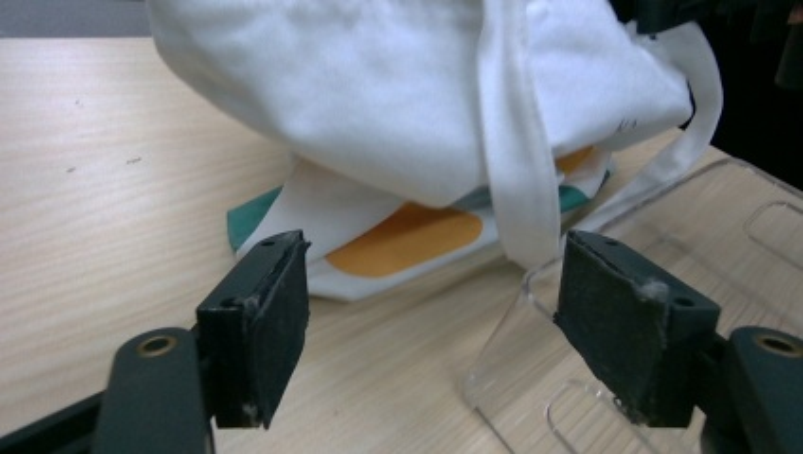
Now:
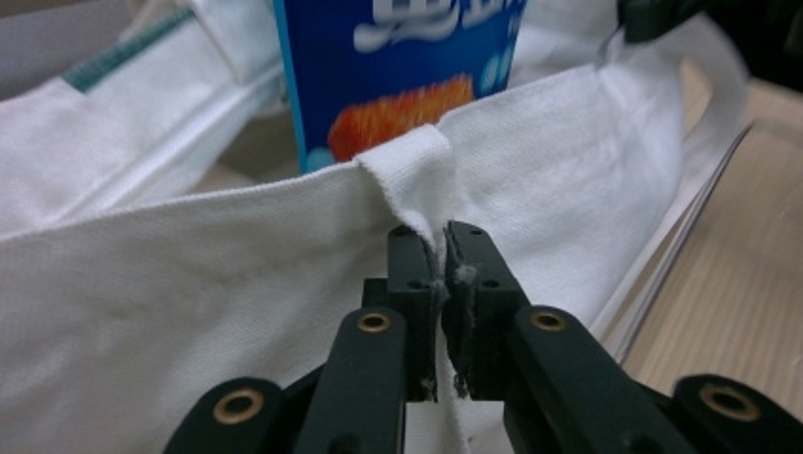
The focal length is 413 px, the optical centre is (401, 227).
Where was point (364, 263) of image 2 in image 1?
hidden
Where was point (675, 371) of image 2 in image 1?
hidden
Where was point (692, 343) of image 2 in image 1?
hidden
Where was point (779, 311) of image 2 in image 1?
[737, 315]
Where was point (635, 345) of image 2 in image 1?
hidden
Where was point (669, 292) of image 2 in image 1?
hidden
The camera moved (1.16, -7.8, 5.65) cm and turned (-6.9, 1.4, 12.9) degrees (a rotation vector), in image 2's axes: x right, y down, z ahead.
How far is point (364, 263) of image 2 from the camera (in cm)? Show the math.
Same point in image 1: hidden, so can't triangulate
Estimated depth ~ 12.8 cm
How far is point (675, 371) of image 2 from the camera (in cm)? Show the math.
Same point in image 1: hidden, so can't triangulate
Estimated depth ~ 21.3 cm
